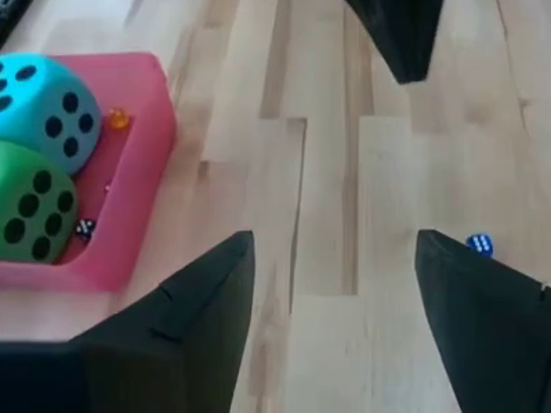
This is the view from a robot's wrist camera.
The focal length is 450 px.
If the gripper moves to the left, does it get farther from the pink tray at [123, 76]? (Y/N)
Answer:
N
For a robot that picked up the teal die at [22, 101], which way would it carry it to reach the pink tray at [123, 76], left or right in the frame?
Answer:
right
